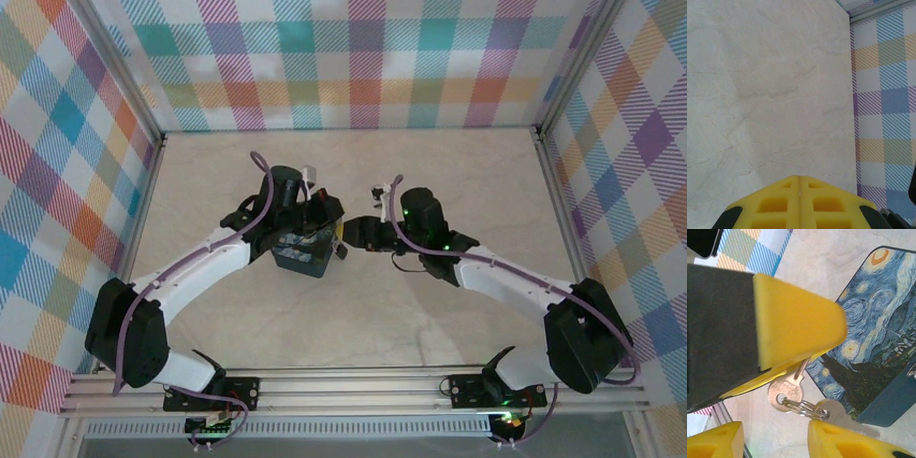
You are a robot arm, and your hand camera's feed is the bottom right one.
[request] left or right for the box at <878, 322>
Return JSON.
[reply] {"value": "right"}
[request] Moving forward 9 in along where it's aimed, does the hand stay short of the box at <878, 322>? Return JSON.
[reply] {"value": false}
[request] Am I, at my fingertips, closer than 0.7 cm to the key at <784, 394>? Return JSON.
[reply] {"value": false}
